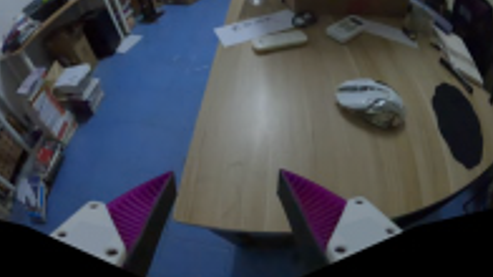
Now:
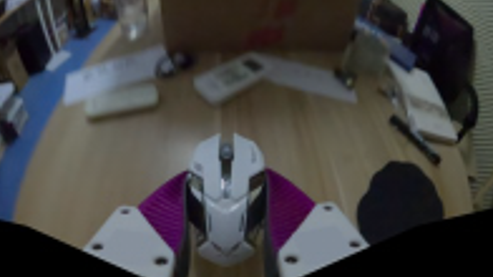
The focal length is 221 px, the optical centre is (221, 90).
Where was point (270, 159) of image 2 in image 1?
[383, 74]
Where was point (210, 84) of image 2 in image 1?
[337, 30]
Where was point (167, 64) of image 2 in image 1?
[299, 19]
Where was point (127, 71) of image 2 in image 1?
[269, 25]
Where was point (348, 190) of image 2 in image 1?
[424, 91]
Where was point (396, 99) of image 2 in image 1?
[441, 49]
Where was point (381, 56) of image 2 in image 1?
[428, 22]
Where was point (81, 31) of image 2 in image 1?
[148, 16]
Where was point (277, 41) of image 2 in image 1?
[366, 8]
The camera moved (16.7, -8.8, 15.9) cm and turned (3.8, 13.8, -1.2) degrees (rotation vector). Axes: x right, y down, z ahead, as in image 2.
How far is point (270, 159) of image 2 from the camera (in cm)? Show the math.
In image 1: (383, 74)
Lens distortion: too large to triangulate
Estimated depth: about 25.5 cm
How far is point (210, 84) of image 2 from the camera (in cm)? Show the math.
In image 1: (337, 30)
Lens distortion: too large to triangulate
Estimated depth: about 33.4 cm
